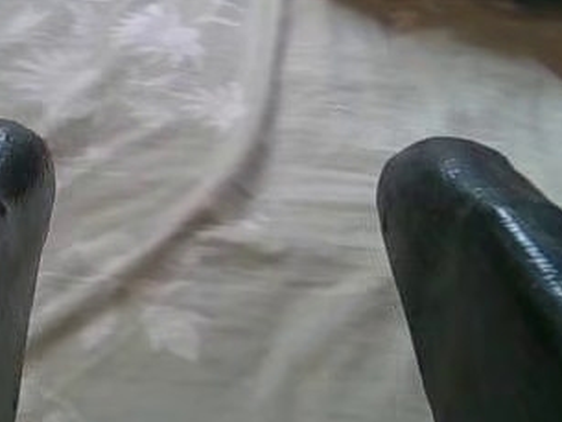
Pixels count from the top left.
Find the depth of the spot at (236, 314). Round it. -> Estimated at 42cm.
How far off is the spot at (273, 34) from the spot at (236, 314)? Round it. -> Estimated: 30cm.
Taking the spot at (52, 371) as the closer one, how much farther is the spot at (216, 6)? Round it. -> My estimate is 28cm.
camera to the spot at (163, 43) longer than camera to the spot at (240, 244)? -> yes
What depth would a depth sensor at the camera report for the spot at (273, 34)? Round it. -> 64cm, roughly.
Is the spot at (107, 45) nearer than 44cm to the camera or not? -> no
